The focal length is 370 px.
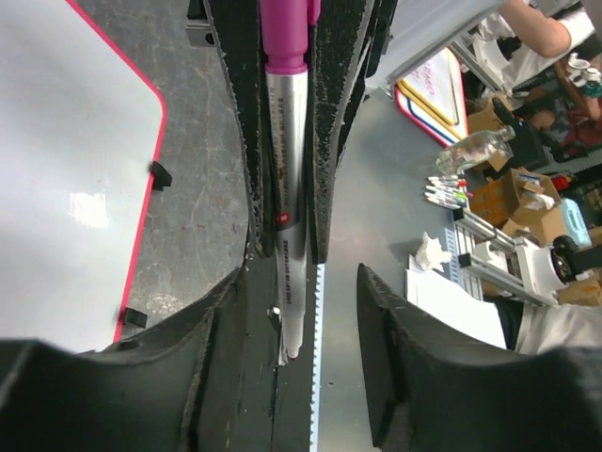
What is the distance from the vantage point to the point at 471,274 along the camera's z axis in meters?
0.804

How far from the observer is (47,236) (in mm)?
273

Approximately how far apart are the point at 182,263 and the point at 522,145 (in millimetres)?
3311

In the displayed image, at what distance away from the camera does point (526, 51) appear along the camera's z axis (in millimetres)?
1320

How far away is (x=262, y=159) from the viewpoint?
10.5 centimetres

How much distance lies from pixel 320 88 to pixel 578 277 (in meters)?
1.054

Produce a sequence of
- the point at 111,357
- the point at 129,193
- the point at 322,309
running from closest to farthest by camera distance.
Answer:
the point at 111,357 < the point at 129,193 < the point at 322,309

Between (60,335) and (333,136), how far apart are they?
0.277 metres

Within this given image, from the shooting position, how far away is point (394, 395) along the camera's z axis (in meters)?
0.085

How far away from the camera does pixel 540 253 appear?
36.29 inches

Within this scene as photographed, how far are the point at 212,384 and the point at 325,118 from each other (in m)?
0.078

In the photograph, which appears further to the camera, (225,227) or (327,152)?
(225,227)

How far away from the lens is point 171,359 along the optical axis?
7.1 centimetres

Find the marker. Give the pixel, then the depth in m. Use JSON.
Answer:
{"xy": [284, 169], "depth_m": 0.106}

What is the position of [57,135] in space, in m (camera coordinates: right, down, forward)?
(-0.197, -0.073, 0.289)

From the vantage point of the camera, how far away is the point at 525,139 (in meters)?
3.035

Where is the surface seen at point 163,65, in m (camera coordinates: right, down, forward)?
(-0.186, -0.209, 0.474)

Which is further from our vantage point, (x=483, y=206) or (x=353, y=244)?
(x=483, y=206)
